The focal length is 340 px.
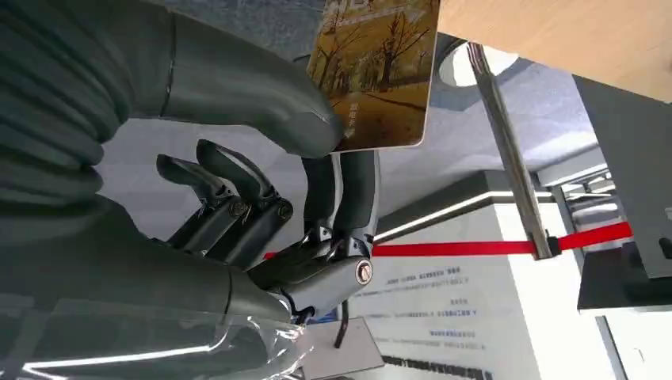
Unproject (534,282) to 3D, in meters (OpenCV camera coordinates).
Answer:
(1.698, 0.771, 2.921)

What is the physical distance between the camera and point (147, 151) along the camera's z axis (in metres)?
2.012

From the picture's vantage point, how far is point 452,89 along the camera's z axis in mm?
1769

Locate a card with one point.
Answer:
[376, 76]

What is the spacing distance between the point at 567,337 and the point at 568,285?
48.1 cm

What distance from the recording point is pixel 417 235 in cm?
386.8

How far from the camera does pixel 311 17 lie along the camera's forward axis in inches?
46.02

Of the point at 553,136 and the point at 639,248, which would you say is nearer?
the point at 639,248

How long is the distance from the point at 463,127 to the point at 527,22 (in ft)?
6.894

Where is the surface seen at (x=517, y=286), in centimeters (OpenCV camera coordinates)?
(149.2, 77.8, 280.4)

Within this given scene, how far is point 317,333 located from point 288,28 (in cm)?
112.7

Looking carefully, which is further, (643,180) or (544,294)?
(544,294)

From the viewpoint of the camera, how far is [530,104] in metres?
2.079

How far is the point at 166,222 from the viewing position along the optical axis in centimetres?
333.4

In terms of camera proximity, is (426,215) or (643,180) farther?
(426,215)

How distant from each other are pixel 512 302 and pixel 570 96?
1.690 metres

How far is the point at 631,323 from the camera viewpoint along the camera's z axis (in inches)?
125.83

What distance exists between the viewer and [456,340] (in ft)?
10.999
